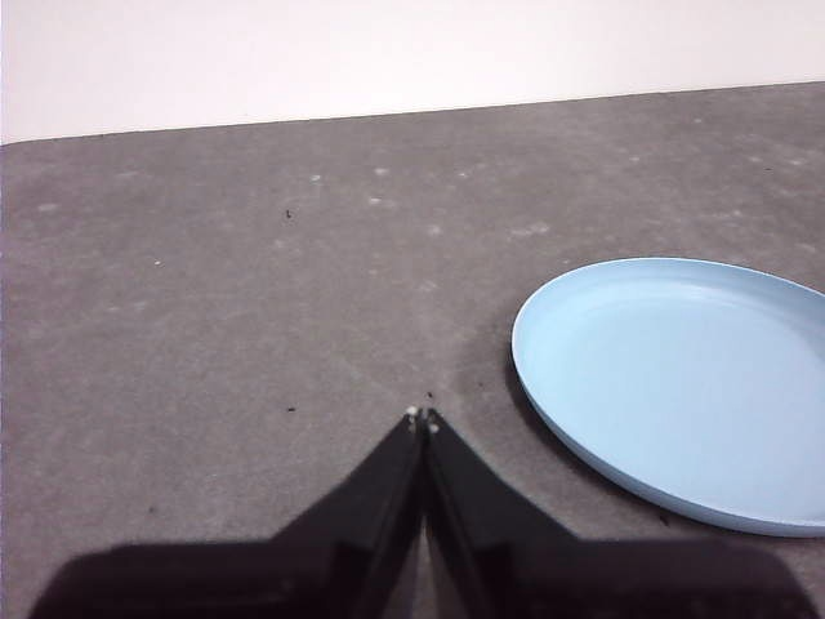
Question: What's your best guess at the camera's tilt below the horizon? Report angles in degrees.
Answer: 34°

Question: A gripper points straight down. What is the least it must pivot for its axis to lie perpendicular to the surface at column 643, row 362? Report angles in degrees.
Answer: 1°

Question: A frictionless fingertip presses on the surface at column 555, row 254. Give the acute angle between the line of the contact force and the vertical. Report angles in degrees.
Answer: 0°

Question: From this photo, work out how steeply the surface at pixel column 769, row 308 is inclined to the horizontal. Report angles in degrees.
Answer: 37°

